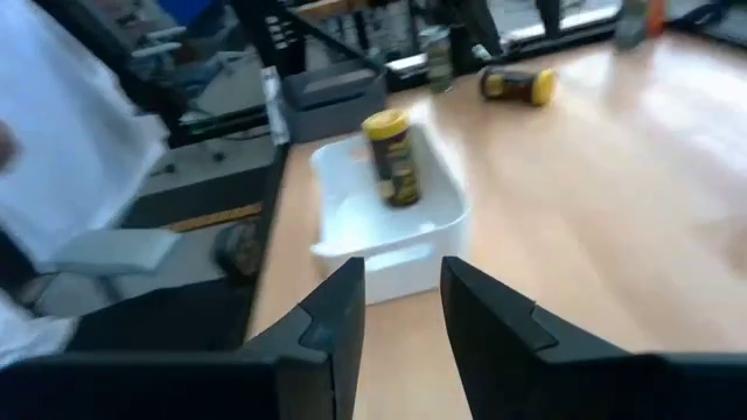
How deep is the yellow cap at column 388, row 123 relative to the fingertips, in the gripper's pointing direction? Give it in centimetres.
31.1 cm
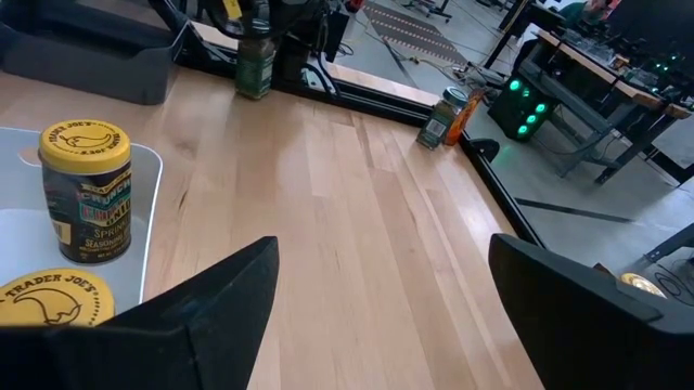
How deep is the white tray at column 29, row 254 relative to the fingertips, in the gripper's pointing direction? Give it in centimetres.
14.1 cm
